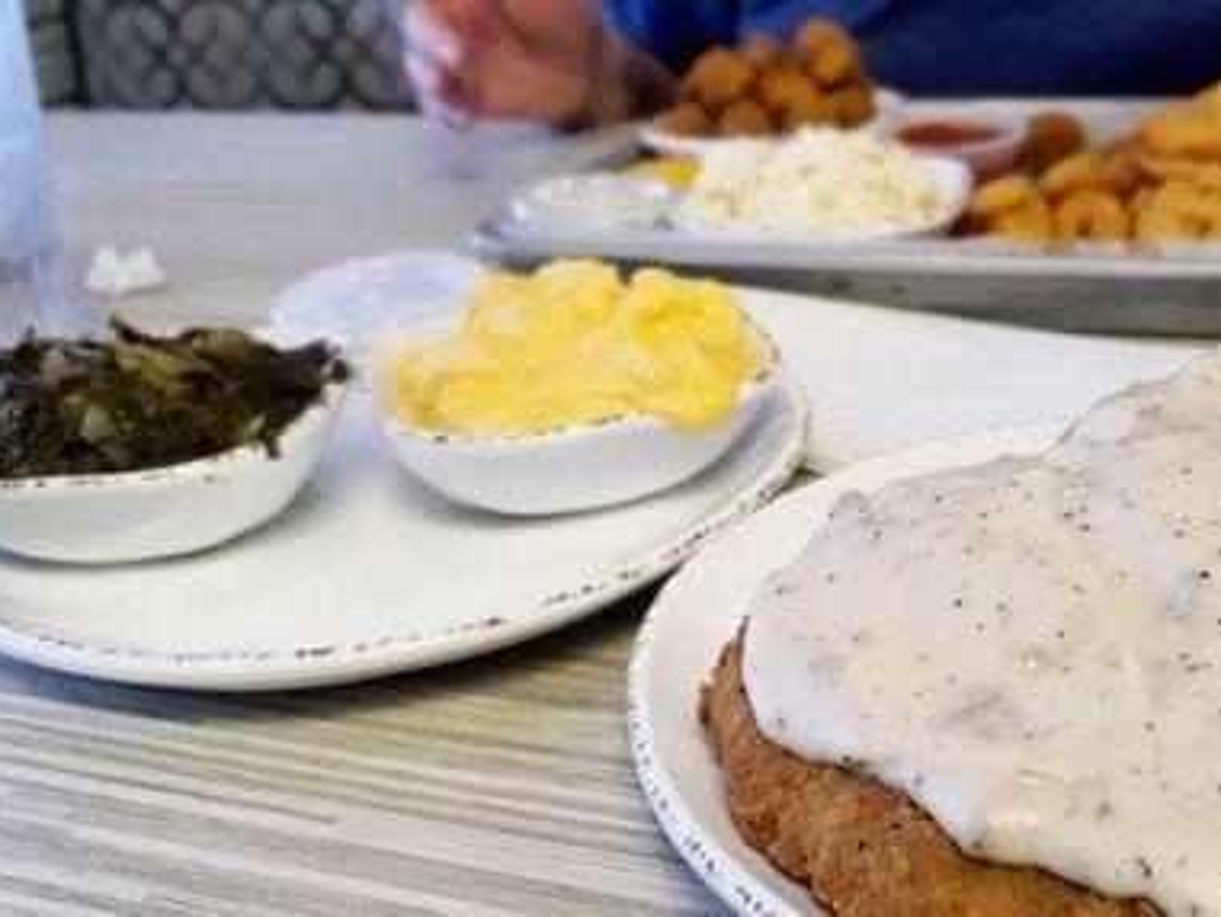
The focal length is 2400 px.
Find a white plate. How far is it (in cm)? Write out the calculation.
Position in the image: (927, 229)
Edges: (671, 226), (969, 197)
Apparent span = √((969 - 671)² + (226 - 197)²) = 299 px
True span ≈ 10.6 cm
Distance from the camera = focal length · true span / apparent span = 2400 · 10.6 / 299 = 85.1 cm
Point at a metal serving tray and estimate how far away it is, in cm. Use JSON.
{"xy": [1065, 274], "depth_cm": 74.3}
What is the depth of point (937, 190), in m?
0.84
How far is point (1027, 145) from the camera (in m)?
0.92
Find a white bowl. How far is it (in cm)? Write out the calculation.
Position in the image: (552, 450)
Edges: (386, 434), (722, 453)
Apparent span = √((722 - 386)² + (453 - 434)²) = 337 px
True span ≈ 8.6 cm
Distance from the camera = focal length · true span / apparent span = 2400 · 8.6 / 337 = 61.2 cm
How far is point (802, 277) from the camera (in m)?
0.77
